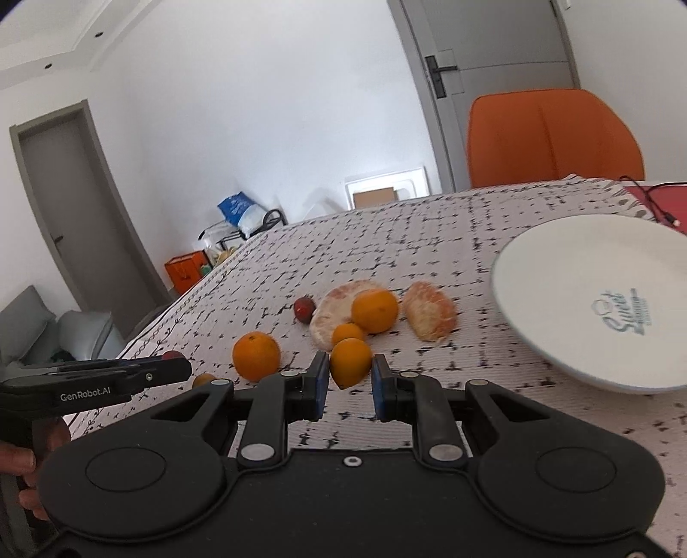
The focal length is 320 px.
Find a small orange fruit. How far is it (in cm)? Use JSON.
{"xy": [375, 307], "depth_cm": 24.7}
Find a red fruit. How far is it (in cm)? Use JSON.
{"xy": [304, 307], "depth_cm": 29.6}
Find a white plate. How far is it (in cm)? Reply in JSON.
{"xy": [592, 291], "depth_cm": 20.4}
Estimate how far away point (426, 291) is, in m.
0.258
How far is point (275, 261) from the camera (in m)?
0.473
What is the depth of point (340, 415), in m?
0.198
